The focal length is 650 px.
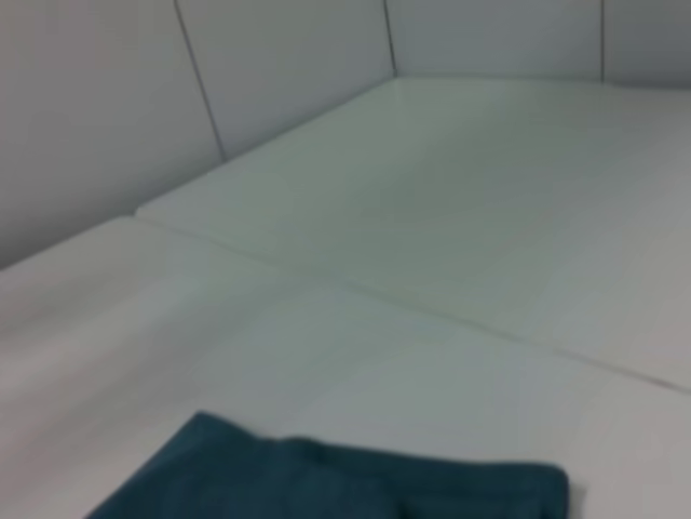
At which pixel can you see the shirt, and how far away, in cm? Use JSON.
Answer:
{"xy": [324, 482], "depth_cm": 39.7}

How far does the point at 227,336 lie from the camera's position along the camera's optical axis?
0.569 metres

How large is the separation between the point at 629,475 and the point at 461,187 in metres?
0.431

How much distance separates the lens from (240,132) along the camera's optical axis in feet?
3.409

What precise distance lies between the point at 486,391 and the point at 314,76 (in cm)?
79.9

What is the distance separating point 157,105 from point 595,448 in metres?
0.772

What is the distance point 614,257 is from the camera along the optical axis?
55.8 cm

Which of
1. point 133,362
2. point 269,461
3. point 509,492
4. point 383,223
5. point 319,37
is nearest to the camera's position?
point 509,492

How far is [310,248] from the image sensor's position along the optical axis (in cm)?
68.8

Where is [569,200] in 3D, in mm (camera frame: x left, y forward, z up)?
(-220, 666, 63)

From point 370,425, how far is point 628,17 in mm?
740

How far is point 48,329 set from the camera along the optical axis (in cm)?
64.4

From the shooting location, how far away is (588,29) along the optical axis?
949 mm

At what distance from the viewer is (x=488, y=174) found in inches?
30.01

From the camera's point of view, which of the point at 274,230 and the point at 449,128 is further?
the point at 449,128

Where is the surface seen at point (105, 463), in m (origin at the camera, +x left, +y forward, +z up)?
(0.171, 0.457, -0.139)

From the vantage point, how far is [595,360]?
1.479ft

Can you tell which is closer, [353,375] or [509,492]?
[509,492]
